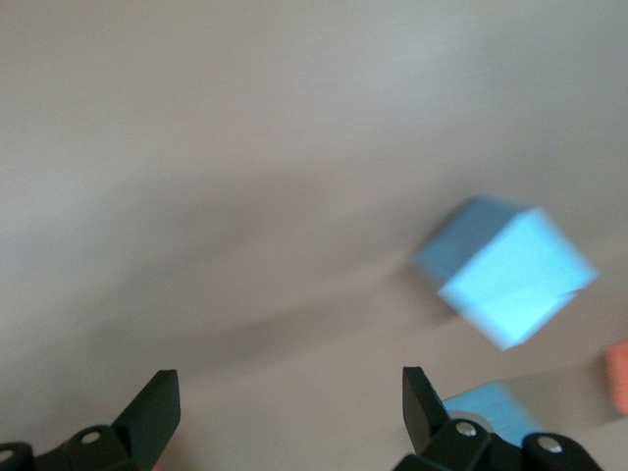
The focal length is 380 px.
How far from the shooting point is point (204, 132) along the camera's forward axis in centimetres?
23.6

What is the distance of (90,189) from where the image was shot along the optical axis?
9.45 inches

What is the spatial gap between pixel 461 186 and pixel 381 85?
0.086 meters

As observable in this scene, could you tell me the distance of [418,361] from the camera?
0.285m

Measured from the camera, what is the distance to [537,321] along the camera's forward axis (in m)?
0.218

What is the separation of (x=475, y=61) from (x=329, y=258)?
15.6 cm

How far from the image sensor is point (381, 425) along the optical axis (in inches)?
11.73

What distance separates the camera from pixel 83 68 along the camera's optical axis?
0.223 meters

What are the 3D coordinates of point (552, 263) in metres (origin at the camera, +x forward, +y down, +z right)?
(0.210, 0.015, 0.132)

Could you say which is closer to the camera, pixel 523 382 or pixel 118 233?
pixel 118 233

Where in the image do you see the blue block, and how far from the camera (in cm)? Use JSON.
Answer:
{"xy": [504, 270], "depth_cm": 20.9}

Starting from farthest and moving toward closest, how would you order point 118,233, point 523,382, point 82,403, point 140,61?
point 523,382 → point 82,403 → point 118,233 → point 140,61

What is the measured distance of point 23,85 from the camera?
22.3cm

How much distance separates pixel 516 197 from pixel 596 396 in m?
0.184

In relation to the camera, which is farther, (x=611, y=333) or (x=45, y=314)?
(x=611, y=333)

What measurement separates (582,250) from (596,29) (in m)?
0.145

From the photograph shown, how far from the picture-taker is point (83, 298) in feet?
0.843

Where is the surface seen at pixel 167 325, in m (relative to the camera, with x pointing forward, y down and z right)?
(0.266, 0.062, -0.105)
